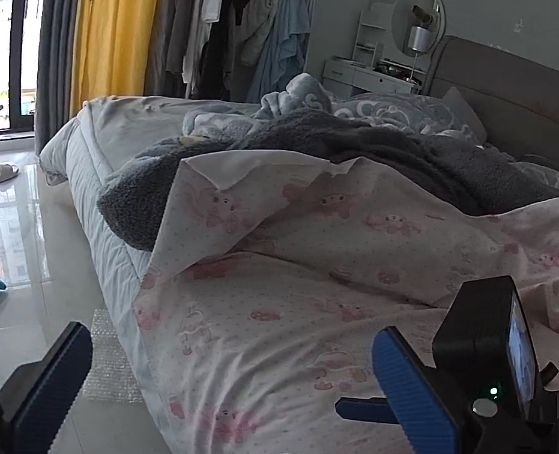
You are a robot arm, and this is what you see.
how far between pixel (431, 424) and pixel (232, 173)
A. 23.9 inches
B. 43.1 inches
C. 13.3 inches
C
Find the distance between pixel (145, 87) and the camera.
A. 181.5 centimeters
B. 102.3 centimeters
A
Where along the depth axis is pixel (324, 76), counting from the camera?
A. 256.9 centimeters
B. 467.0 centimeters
A
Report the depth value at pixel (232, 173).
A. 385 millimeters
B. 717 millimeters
A
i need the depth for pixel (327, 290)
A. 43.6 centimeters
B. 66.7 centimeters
A
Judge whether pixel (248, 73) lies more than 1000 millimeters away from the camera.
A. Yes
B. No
A
